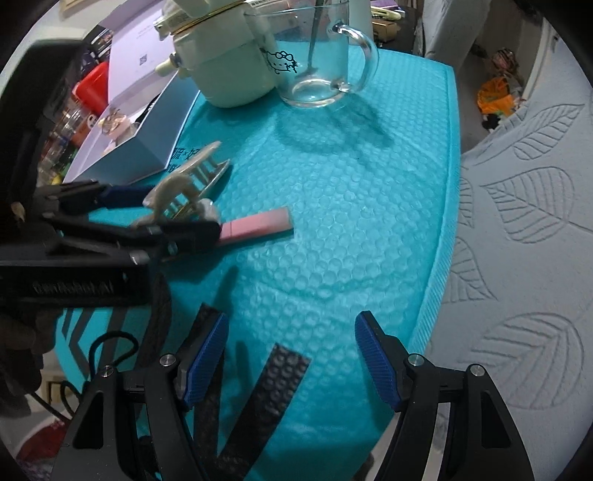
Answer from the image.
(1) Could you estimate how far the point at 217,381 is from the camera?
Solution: Roughly 131mm.
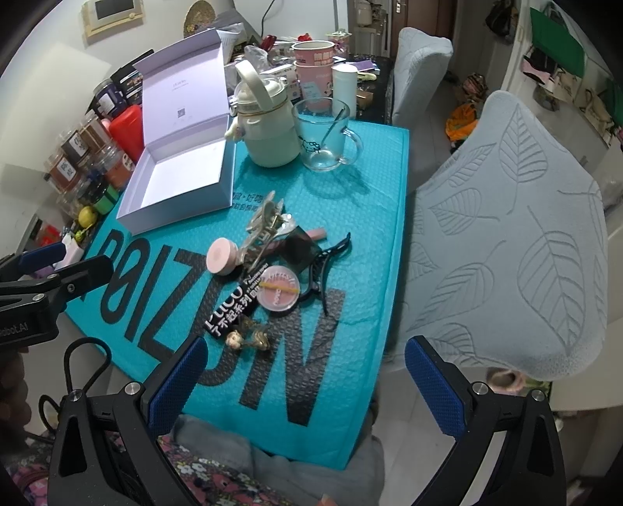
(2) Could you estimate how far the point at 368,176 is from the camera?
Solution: Roughly 377mm.
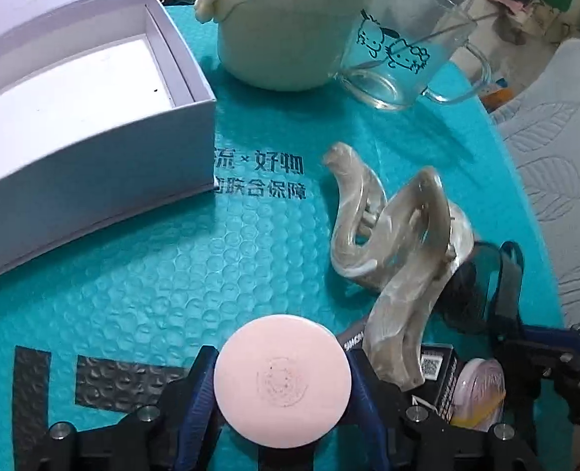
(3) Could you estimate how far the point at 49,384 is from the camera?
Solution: Roughly 96mm.
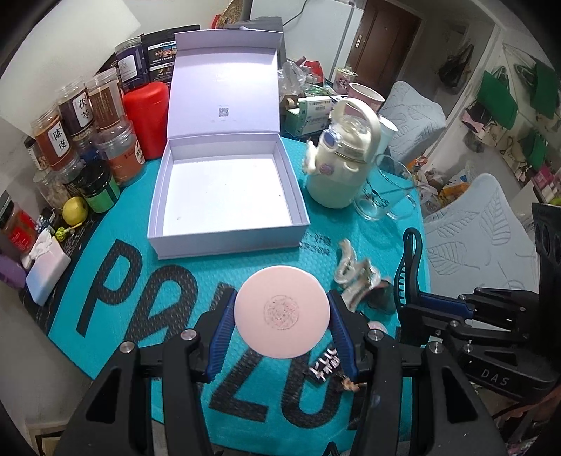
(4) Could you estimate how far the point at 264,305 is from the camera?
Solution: Roughly 104mm.
